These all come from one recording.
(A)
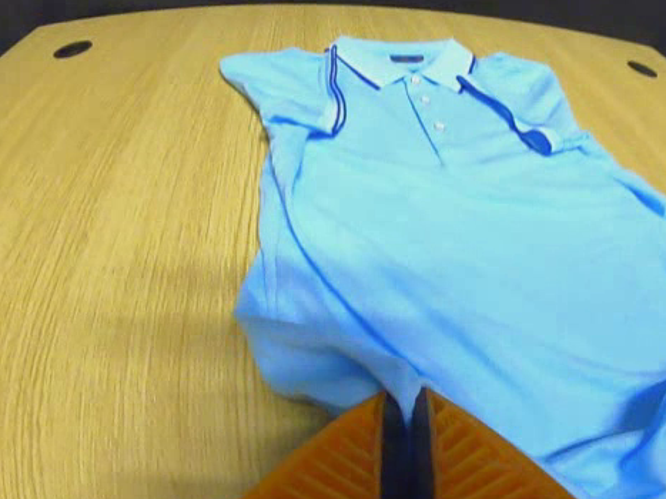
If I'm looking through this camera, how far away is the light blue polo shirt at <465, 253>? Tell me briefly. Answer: Looks like 27.6 centimetres.
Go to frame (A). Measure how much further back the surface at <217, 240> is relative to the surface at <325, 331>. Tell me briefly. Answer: Estimated 5.2 centimetres.
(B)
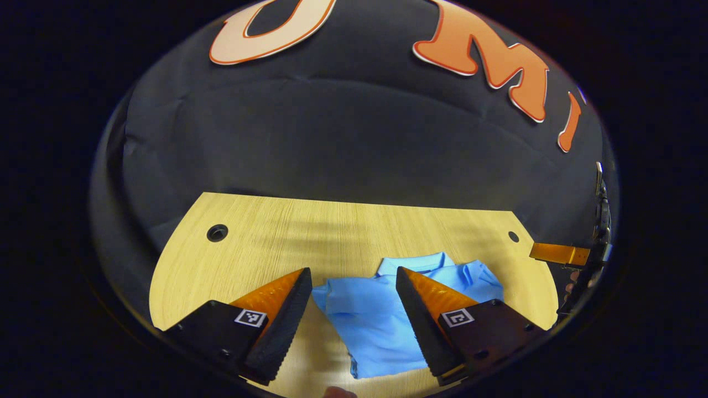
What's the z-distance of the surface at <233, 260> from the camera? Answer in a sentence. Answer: That's 27.5 centimetres.
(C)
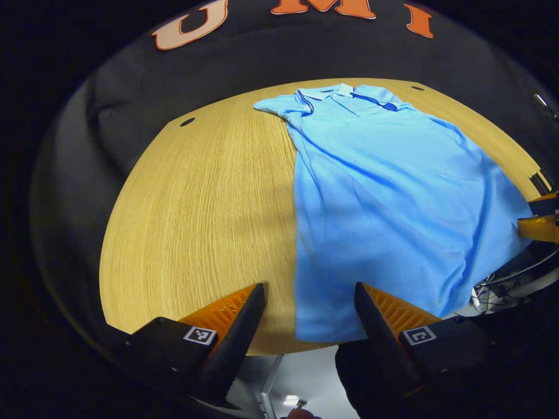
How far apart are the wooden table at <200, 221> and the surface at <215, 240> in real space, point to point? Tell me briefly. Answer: approx 4.3 centimetres
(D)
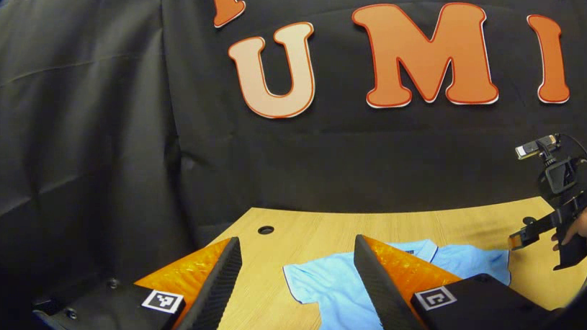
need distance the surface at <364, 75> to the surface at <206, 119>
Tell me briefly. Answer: Looks like 58.8 centimetres.
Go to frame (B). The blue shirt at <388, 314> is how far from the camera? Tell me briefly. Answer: Depth: 23.1 centimetres.
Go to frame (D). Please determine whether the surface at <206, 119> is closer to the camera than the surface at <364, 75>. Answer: No
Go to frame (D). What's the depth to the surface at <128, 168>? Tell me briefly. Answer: Depth: 68.4 centimetres.
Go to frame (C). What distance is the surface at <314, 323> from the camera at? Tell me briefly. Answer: Maybe 12.6 centimetres.
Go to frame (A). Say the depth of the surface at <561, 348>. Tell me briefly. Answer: About 22.3 centimetres from the camera.
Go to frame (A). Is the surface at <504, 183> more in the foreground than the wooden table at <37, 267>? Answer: No
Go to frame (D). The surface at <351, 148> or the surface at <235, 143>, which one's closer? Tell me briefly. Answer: the surface at <351, 148>
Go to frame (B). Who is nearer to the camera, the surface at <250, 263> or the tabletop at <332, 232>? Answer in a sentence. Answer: That would be the surface at <250, 263>.
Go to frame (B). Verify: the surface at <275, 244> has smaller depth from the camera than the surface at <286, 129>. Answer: No
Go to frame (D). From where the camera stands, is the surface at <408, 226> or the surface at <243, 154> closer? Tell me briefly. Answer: The surface at <408, 226>, by the look of it.
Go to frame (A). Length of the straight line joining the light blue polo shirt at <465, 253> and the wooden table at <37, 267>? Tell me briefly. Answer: approx 28.4 centimetres
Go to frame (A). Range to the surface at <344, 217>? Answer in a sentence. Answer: I'd estimate 29.7 centimetres.
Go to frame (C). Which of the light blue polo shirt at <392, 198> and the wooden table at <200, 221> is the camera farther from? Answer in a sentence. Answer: I'd go with the wooden table.
